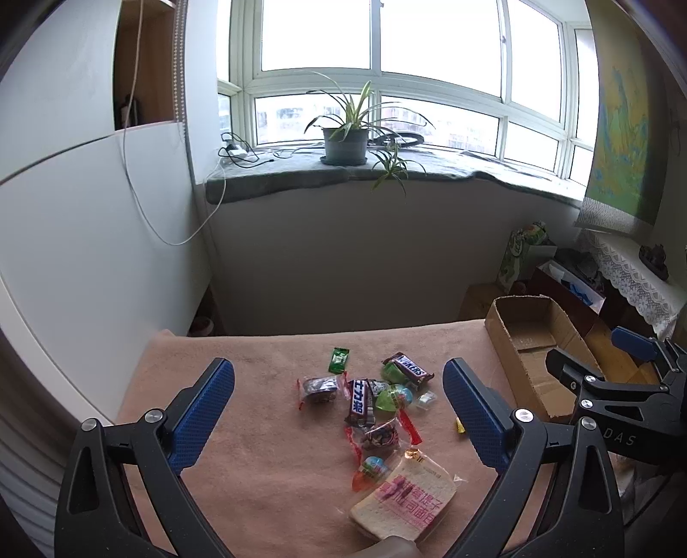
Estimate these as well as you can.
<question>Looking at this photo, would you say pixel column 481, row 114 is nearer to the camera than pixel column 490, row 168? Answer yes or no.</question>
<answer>No</answer>
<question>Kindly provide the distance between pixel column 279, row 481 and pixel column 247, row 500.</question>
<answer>0.049 m</answer>
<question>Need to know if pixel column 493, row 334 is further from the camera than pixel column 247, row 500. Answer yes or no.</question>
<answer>Yes</answer>
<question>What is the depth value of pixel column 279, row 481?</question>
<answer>0.248 m</answer>
